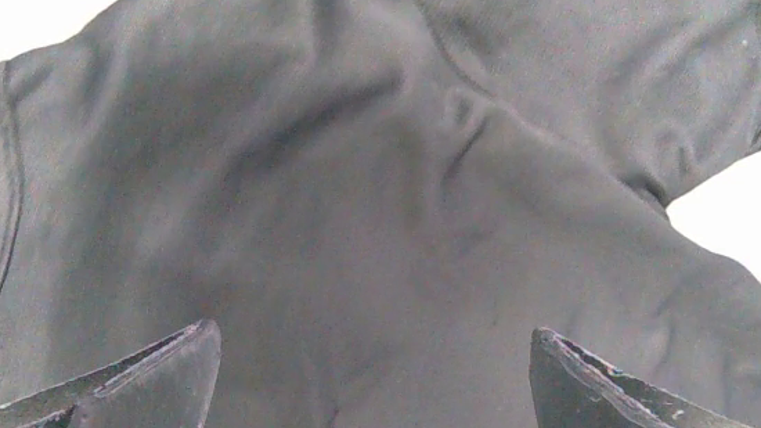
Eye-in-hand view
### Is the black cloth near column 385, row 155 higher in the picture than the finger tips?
Yes.

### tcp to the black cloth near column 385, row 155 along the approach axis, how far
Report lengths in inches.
2.6 in in the pointing direction.

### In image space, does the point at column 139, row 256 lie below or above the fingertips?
The point at column 139, row 256 appears above the fingertips in the image.

